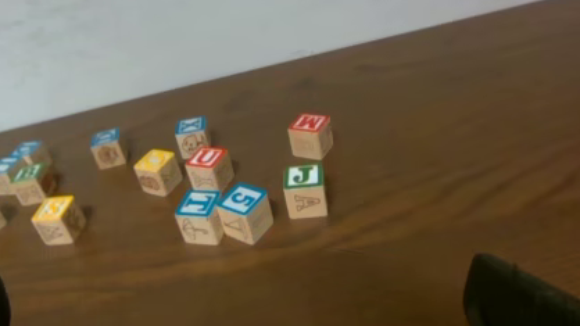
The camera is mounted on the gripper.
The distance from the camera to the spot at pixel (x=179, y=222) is 343 millimeters.
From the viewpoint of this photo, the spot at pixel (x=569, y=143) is 387 millimeters away.
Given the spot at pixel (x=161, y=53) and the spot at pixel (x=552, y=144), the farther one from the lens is the spot at pixel (x=161, y=53).
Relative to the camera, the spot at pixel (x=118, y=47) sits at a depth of 563 millimeters.
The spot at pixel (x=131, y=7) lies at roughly 539 millimeters from the camera.
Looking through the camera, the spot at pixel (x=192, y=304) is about 308 millimeters away.
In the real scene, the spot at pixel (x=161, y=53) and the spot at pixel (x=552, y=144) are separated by 442 millimeters, point to point.
